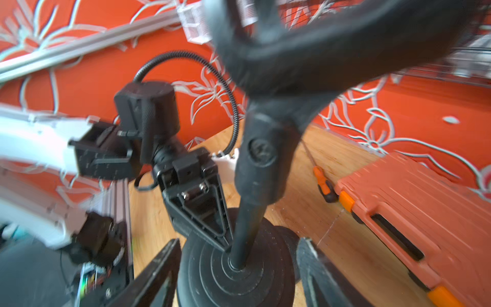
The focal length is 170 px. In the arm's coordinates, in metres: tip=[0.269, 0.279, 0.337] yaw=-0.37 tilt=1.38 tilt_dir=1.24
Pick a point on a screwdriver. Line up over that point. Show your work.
Screwdriver: pixel (323, 183)
Spot straight below the gripper: below the picture
Gap right in the picture: about 0.163 m
Gap up in the picture: about 0.264 m
Picture right, in the arm's axes = (cos(yaw), sin(yaw)) = (cos(-0.37), sin(-0.37)) = (0.932, -0.362)
Picture up, in the arm's axes = (-sin(yaw), cos(yaw)) = (0.362, 0.932)
Move = gap right * picture right + gap up * picture up = 0.163 * (0.932, -0.362) + 0.264 * (0.362, 0.932) = (0.247, 0.187) m
Goal = tip + move = (0.269, 0.279) + (0.247, 0.187) = (0.516, 0.466) m
Distance to move = sqrt(0.247^2 + 0.187^2) = 0.310 m
Lined up to begin with (within 0.02 m)? 0.310 >= 0.02, so no
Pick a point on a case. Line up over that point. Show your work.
Case: pixel (412, 207)
Spot straight below the gripper: below the picture
Gap right in the picture: about 0.292 m
Gap up in the picture: about 0.160 m
Picture right, in the arm's axes = (cos(yaw), sin(yaw)) = (cos(-0.37), sin(-0.37)) = (0.932, -0.362)
Picture up, in the arm's axes = (-sin(yaw), cos(yaw)) = (0.362, 0.932)
Move = gap right * picture right + gap up * picture up = 0.292 * (0.932, -0.362) + 0.160 * (0.362, 0.932) = (0.330, 0.043) m
Goal = tip + move = (0.269, 0.279) + (0.330, 0.043) = (0.599, 0.322) m
Distance to move = sqrt(0.330^2 + 0.043^2) = 0.333 m
Lined up to begin with (within 0.02 m)? 0.333 >= 0.02, so no
